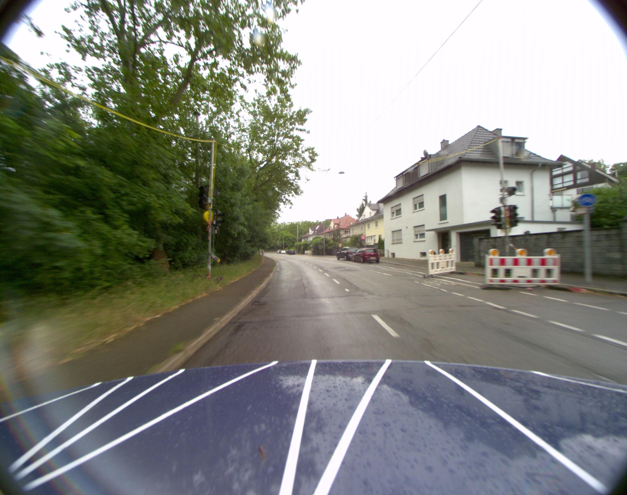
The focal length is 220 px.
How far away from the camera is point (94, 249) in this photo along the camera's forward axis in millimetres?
4779

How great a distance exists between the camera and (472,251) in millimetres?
15271

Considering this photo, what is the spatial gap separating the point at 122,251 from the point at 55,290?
4.01 ft

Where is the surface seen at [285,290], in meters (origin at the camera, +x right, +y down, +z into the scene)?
(-1.20, 1.66, 9.04)

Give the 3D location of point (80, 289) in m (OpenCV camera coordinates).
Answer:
(-5.12, 0.85, 4.81)

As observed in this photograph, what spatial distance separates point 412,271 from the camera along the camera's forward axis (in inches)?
545

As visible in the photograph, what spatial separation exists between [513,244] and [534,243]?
3.22ft

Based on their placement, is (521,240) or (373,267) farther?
(373,267)

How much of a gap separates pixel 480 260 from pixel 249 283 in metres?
12.9

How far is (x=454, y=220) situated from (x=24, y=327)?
21.1m

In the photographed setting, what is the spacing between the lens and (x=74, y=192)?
15.7 feet

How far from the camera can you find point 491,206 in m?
16.8

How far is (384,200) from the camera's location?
27.6 metres

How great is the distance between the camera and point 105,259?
16.1 ft

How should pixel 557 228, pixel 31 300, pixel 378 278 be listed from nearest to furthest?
pixel 31 300, pixel 378 278, pixel 557 228

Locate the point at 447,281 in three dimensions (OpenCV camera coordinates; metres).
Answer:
(5.71, 1.38, 9.47)

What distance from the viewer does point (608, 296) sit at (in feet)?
19.9

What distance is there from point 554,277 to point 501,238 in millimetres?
3163

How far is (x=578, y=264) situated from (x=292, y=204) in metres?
20.3

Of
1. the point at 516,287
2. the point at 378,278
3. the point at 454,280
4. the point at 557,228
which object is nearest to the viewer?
the point at 516,287

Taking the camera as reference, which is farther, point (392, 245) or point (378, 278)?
point (392, 245)

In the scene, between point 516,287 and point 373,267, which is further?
point 373,267

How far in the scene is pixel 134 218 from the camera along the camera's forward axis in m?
6.54
